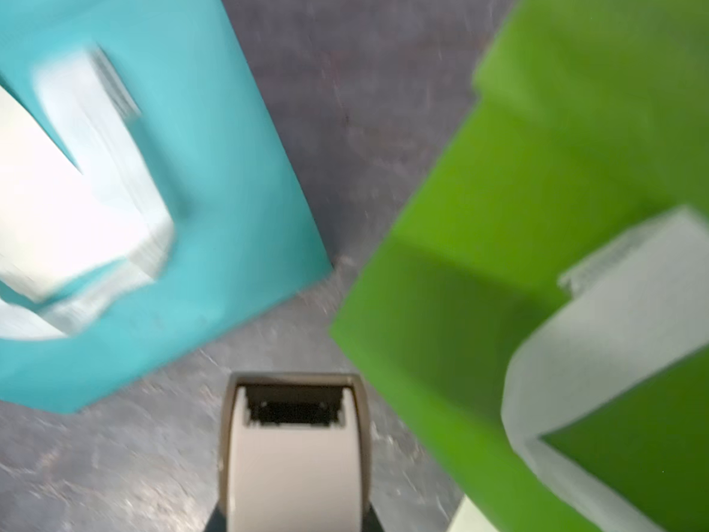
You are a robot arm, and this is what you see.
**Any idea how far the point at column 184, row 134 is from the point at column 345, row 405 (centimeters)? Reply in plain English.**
Measured point to point, the point at column 184, row 134 and the point at column 345, row 405 are 12.6 centimeters apart.

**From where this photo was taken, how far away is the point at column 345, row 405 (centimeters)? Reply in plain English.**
The depth of the point at column 345, row 405 is 7.7 centimeters.

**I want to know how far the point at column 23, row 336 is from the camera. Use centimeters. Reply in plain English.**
The distance from the camera to the point at column 23, row 336 is 17.6 centimeters.

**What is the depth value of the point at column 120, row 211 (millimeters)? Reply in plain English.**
From where the picture was taken, the point at column 120, row 211 is about 159 millimeters away.

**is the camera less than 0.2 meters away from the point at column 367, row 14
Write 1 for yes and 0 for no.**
0

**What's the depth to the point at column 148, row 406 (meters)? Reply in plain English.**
Looking through the camera, the point at column 148, row 406 is about 0.281 meters away.

